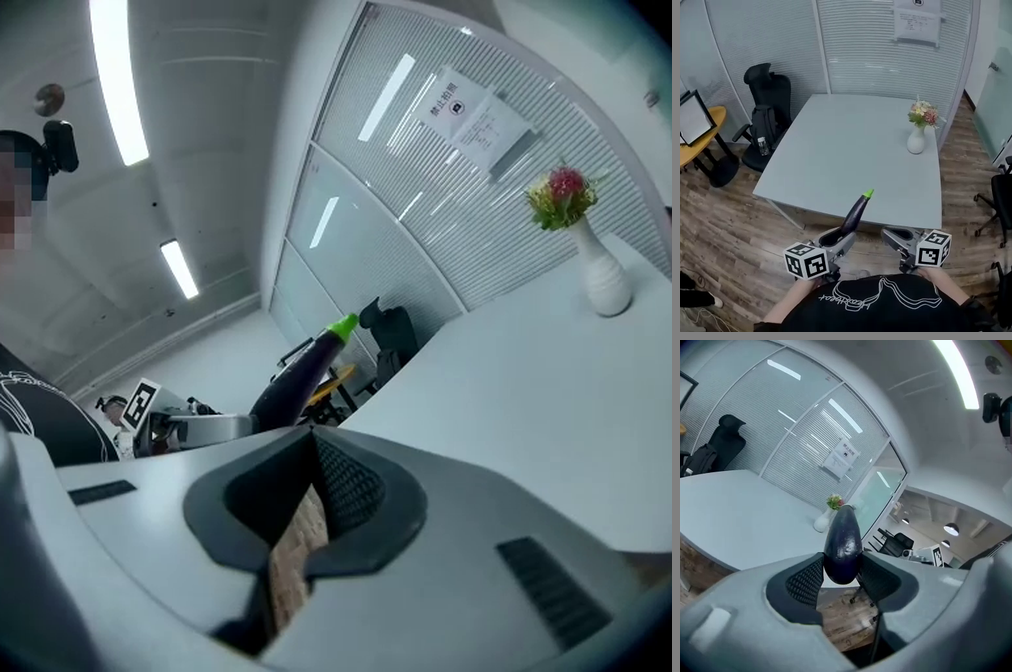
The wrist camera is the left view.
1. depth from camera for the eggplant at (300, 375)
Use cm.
About 16.7 cm.
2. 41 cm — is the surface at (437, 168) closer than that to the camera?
no
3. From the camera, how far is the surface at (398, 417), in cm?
Depth: 61.6 cm.
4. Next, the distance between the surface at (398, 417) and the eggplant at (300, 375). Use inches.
I get 22.0 in.
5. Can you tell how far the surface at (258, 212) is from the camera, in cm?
Looks like 243.7 cm.
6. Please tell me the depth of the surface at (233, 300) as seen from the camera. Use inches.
About 175.7 in from the camera.
